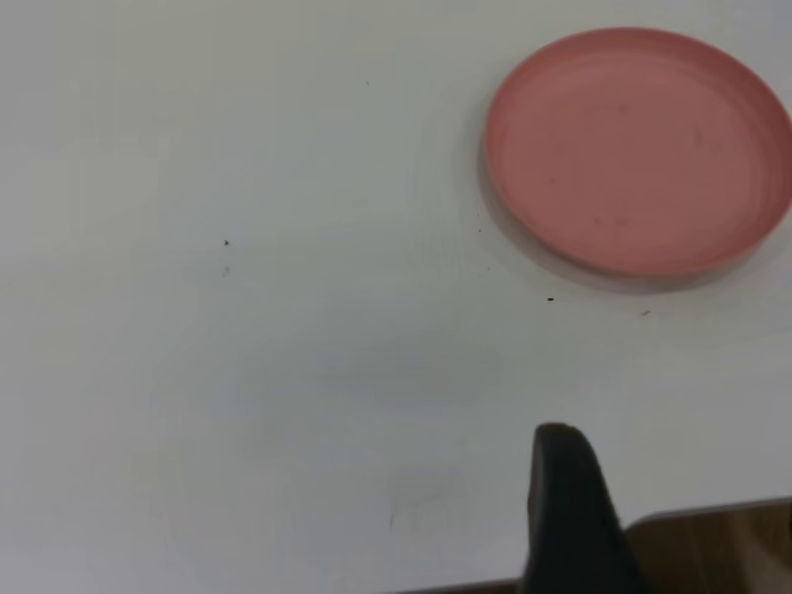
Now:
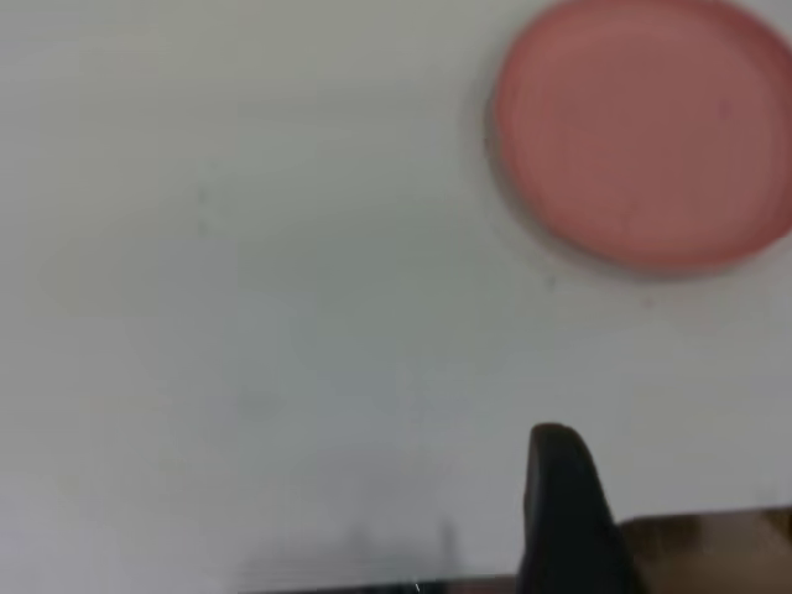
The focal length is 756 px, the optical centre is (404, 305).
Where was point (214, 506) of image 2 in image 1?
[234, 522]
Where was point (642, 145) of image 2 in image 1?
[626, 171]
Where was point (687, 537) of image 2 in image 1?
[703, 531]
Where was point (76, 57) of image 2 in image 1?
[105, 130]
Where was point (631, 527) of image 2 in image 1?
[646, 524]
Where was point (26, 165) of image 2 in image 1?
[60, 223]
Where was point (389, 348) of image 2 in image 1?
[397, 365]
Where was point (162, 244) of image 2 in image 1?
[183, 284]
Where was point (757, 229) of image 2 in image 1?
[742, 237]
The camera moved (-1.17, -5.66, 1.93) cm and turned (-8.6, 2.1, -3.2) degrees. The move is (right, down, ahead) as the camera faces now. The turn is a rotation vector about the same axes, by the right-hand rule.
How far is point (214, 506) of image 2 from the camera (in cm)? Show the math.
In image 1: (234, 522)
Lens distortion: small
Corrected for the turn = (234, 522) rotated by (8.6, -2.1, 3.2) degrees = (202, 395)
Disparity in y = 395 − 506 = -111 px
Pixels from centre = 395 − 305 = 90 px
Depth = (focal length × move down − pixels from centre × move ahead) / disparity = (756 × (-5.66) − 90 × 1.93) / (-111) = (-4278.96 − 173.7) / (-111) = -4452.66 / (-111) = 40.1 cm
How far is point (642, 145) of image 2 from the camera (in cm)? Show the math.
In image 1: (626, 171)
Lens distortion: small
Corrected for the turn = (626, 171) rotated by (8.6, -2.1, 3.2) degrees = (614, 64)
Disparity in y = 64 − 145 = -81 px
Pixels from centre = 64 − 305 = -241 px
Depth = (focal length × move down − pixels from centre × move ahead) / disparity = (756 × (-5.66) − (-241) × 1.93) / (-81) = (-4278.96 − (-465.13)) / (-81) = -3813.83 / (-81) = 47.1 cm
